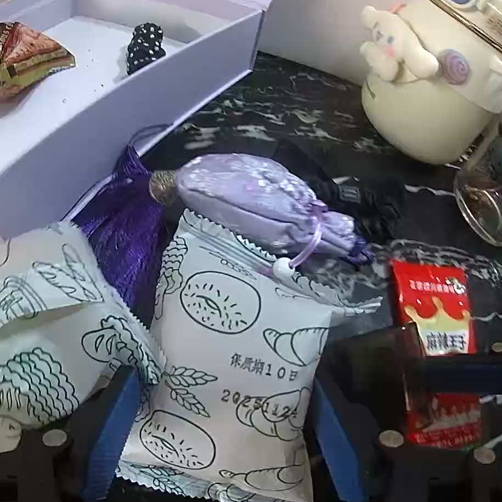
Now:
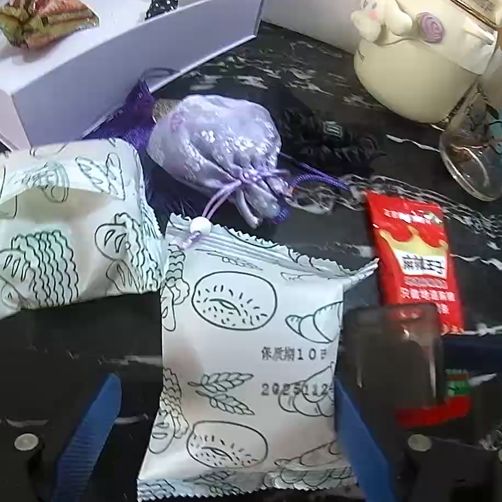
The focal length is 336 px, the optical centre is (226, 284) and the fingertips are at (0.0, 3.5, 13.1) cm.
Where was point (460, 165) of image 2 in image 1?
[476, 210]
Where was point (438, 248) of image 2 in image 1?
[461, 321]
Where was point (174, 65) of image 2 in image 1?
[166, 120]
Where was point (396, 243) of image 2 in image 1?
[421, 321]
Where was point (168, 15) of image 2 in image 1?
[158, 64]
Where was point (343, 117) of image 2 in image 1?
[356, 169]
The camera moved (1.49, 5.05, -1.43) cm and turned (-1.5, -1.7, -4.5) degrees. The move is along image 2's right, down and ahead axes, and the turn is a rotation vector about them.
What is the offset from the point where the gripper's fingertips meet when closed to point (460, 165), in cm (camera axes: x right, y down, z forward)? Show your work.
In image 1: (476, 210)
Lens distortion: too large to triangulate
Estimated depth ≈ 21.1 cm
Right of the camera ≈ 19.0 cm
Down from the camera ≈ -9.6 cm
Offset = (right, down, depth) − fingertips = (19.0, -9.6, 21.1) − (0.0, 3.5, 13.1) = (19.0, -13.1, 8.0) cm
Would closing now pinch that exact spot? no
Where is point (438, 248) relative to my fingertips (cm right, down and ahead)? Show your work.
In image 1: (461, 321)
Lens distortion: too large to triangulate
Estimated depth ≈ 18.0 cm
Right of the camera ≈ 13.3 cm
Down from the camera ≈ -2.2 cm
Offset = (right, down, depth) − fingertips = (13.3, -2.2, 18.0) − (0.0, 3.5, 13.1) = (13.3, -5.7, 4.9) cm
Would closing now pinch that exact spot? no
